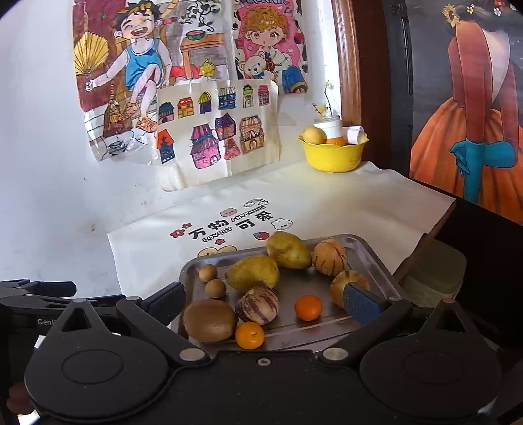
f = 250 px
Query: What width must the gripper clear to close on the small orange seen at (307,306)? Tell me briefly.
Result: It's about 3.3 cm across.
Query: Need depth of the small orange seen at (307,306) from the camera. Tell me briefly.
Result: The depth is 27.7 cm.
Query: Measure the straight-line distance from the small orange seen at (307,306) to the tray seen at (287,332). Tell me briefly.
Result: Just about 4.0 cm.
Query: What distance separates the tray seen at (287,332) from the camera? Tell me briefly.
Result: Roughly 27.2 cm from the viewpoint.
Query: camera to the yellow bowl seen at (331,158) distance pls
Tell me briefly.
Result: 63.1 cm, roughly.
